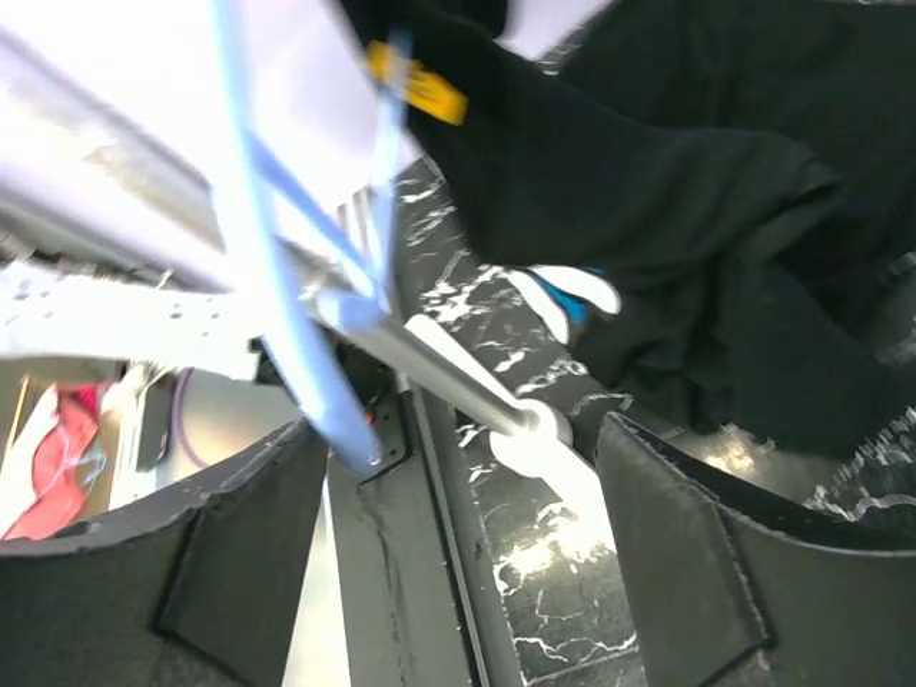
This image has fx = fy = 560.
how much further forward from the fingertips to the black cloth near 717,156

Approximately 17.4 centimetres.

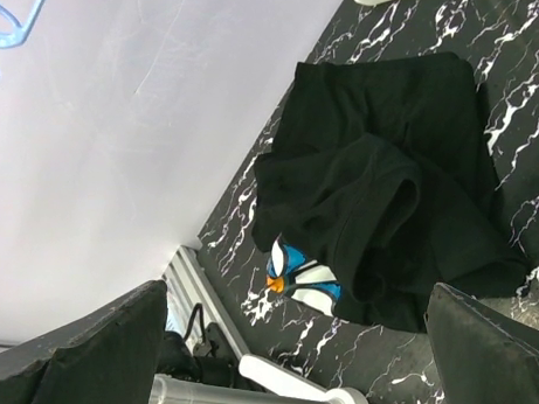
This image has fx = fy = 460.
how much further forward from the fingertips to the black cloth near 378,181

Approximately 21.6 centimetres.

